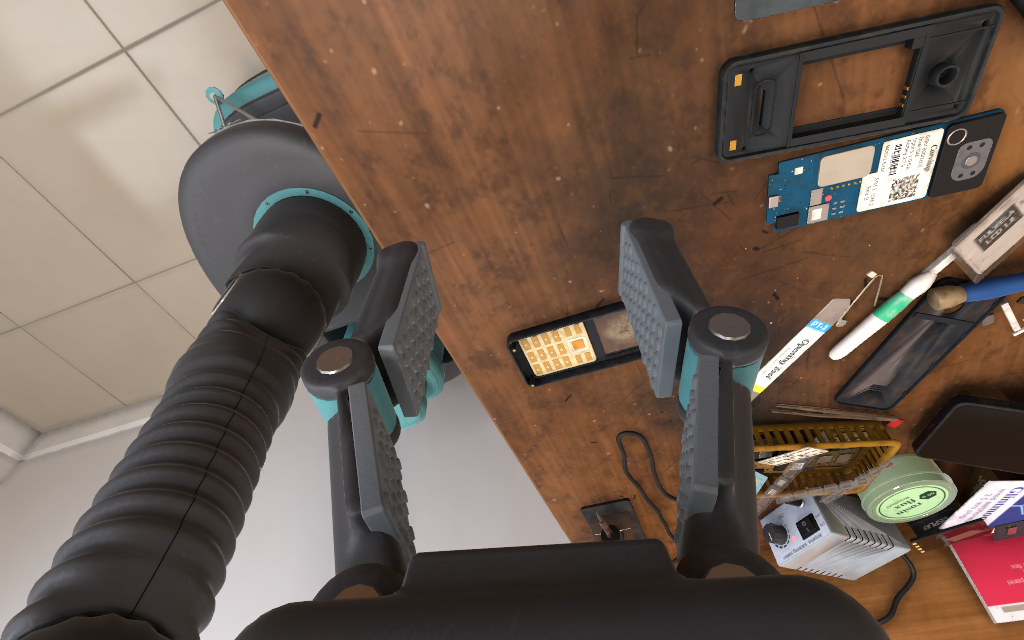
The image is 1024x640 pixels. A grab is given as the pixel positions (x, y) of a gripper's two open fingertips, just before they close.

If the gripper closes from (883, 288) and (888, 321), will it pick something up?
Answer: No

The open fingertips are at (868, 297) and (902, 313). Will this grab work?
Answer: Yes

